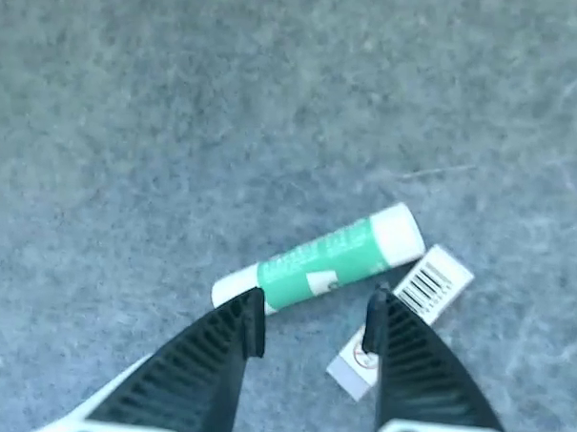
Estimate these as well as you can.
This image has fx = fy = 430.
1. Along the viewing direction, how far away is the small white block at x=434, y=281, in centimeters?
Looks like 14.0cm.
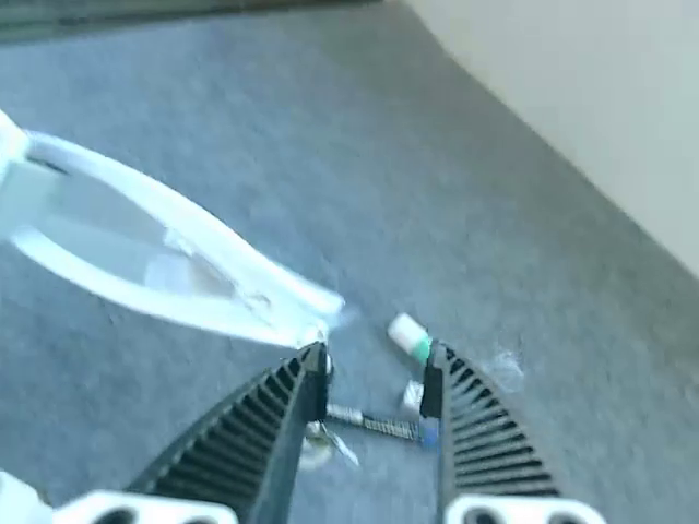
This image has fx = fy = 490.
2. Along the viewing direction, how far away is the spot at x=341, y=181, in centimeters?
Looks like 44.3cm.
